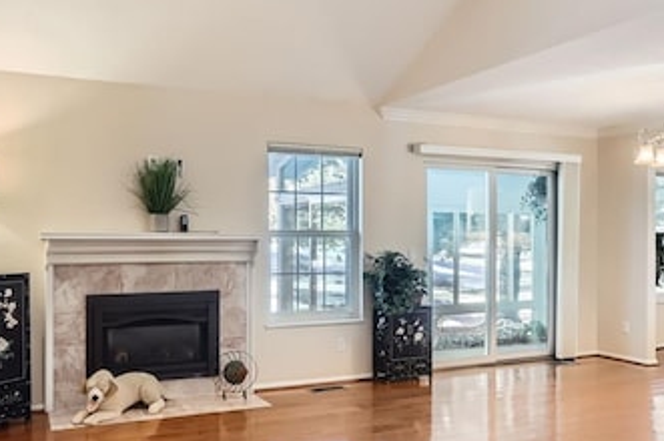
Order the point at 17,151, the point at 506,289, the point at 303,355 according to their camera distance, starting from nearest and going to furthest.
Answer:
the point at 17,151
the point at 303,355
the point at 506,289

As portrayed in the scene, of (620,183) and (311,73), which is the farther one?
(620,183)

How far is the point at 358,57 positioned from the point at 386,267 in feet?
5.81

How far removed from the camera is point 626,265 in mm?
6869

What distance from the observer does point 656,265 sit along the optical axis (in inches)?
295

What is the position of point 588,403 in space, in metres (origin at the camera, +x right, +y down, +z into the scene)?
(1.94, 1.40, 5.00)

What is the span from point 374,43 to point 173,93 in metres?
1.59

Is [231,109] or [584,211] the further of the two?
[584,211]

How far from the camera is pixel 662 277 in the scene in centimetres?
766

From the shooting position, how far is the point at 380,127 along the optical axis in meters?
5.86

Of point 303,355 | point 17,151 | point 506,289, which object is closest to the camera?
point 17,151

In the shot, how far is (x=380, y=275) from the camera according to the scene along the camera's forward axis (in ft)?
18.6

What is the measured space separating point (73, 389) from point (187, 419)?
88 centimetres

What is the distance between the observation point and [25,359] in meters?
4.16

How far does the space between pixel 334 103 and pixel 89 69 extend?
2.03 m

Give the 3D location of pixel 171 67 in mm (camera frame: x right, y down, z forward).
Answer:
(-1198, -1134, 4824)

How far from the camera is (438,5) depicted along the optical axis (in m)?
4.68

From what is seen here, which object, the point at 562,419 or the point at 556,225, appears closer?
the point at 562,419

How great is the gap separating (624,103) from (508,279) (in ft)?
6.52

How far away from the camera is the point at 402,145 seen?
19.6ft

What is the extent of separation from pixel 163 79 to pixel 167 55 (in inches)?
10.8

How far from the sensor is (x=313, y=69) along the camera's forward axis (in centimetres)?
519

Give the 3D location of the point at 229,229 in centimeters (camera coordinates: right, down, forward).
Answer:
(-83, 8, 522)
